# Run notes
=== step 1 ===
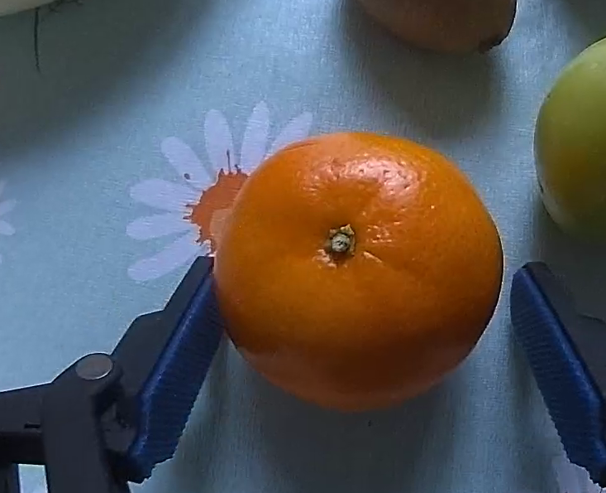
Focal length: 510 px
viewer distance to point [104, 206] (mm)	139
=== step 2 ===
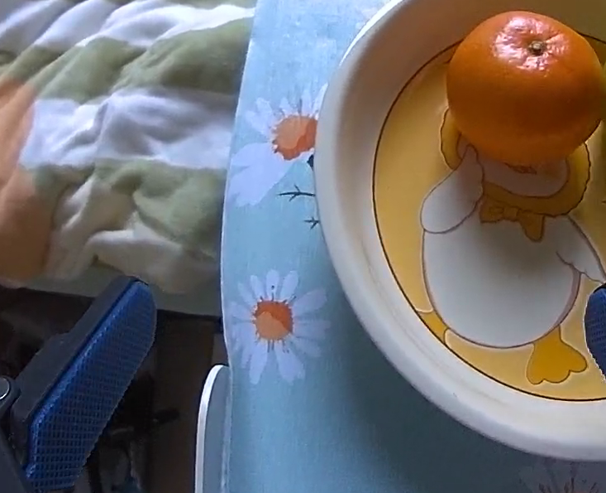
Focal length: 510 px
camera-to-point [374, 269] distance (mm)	158
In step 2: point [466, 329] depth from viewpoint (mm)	164
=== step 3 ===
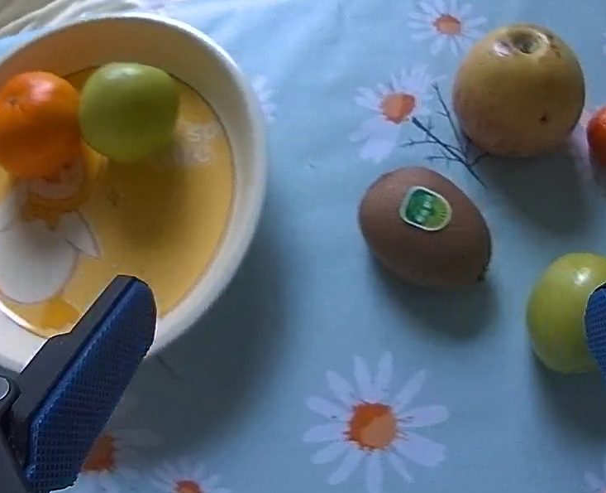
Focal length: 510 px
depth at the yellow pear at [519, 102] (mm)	217
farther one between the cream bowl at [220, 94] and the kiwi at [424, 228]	cream bowl
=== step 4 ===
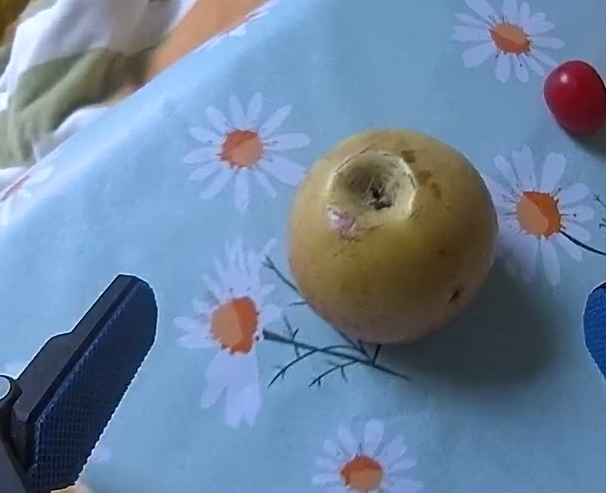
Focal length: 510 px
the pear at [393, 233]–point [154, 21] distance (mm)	418
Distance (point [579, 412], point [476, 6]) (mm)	206
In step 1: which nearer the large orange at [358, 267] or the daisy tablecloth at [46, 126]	large orange
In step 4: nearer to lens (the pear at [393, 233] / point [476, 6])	pear at [393, 233]
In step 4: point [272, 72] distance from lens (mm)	228
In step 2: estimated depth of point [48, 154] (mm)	411
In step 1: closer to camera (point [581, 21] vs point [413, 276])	point [413, 276]
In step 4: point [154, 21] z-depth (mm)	455
